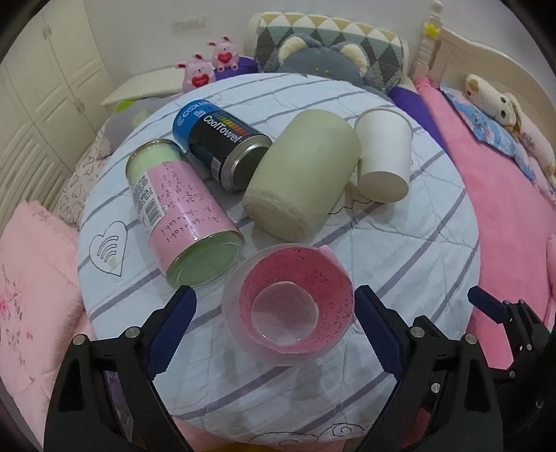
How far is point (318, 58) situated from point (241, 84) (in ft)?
1.707

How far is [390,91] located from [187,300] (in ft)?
3.262

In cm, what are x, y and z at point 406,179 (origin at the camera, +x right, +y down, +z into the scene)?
(12.0, -4.4, 16.3)

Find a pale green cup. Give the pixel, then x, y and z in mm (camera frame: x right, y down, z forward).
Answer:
(306, 181), at (23, -33, 147)

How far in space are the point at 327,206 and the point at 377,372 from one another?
0.145 meters

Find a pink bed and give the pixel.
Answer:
(504, 209)

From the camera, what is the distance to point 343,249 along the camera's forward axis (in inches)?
7.22

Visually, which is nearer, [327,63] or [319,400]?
[319,400]

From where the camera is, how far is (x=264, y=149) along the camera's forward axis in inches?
7.15

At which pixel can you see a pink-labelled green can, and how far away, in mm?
(181, 212), 131 mm

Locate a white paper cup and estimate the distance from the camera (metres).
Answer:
[382,160], 0.167 metres

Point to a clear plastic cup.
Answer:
(288,306)

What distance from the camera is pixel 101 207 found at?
0.688ft

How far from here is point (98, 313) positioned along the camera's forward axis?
6.01 inches

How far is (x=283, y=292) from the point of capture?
0.168 m

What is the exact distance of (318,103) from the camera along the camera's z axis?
292 millimetres

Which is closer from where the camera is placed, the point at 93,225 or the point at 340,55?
the point at 93,225

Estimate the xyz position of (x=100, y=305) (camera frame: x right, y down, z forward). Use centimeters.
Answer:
(-17.8, 7.9, 15.6)

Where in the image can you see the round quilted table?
(400,278)

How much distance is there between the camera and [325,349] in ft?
0.324

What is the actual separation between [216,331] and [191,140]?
17.7 cm

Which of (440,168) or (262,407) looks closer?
(262,407)

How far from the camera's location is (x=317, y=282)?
5.49 inches
